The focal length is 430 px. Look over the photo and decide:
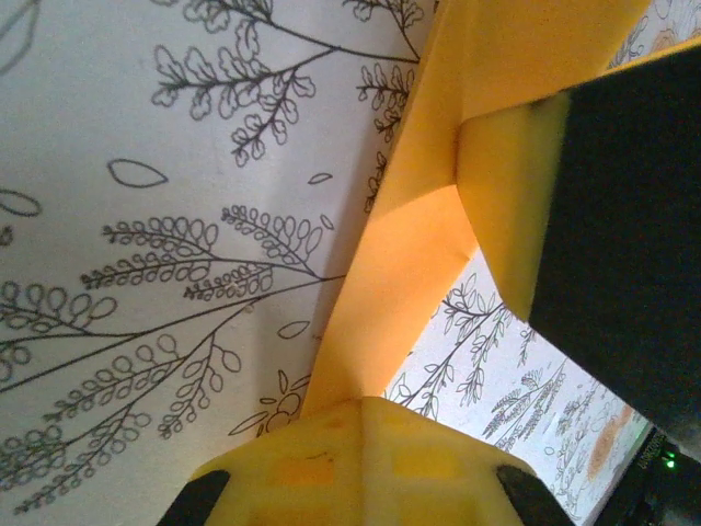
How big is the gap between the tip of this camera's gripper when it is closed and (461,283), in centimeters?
4.3

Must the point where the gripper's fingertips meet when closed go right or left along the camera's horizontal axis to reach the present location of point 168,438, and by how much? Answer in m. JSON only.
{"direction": "left", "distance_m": 0.031}

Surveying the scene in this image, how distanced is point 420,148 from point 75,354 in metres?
0.068

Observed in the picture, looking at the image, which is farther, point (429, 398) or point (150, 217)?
point (429, 398)

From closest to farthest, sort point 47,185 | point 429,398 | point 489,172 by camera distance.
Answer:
point 47,185, point 489,172, point 429,398

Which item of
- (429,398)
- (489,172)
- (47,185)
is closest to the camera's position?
(47,185)

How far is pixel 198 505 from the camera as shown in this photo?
5.5 cm

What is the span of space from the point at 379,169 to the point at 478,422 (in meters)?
0.094

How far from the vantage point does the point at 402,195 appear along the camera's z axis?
0.281 ft

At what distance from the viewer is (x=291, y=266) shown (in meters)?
0.075

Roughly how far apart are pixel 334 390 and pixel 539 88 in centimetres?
8.4

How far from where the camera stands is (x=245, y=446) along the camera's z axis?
0.232 ft

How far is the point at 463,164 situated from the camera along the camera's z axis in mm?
86

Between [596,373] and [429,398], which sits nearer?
[596,373]

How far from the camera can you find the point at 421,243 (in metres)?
0.092

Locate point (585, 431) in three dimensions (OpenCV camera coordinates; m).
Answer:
(0.120, 0.087, 0.220)

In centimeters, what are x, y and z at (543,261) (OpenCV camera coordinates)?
(2.8, 0.0, 6.3)

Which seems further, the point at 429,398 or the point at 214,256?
the point at 429,398

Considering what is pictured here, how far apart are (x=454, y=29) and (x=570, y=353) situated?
64 millimetres

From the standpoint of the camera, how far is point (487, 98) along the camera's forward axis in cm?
9.2

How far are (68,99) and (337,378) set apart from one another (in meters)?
0.065

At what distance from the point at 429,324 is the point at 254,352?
48 millimetres

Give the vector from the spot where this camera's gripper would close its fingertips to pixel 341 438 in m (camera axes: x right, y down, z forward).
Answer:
(-0.004, -0.005, -0.021)

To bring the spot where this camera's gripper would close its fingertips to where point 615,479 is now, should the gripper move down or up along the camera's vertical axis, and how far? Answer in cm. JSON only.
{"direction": "down", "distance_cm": 11.9}

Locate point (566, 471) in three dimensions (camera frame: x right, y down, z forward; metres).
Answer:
(0.109, 0.107, 0.217)

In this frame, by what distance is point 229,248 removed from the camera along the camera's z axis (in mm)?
66

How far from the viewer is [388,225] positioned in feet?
0.281
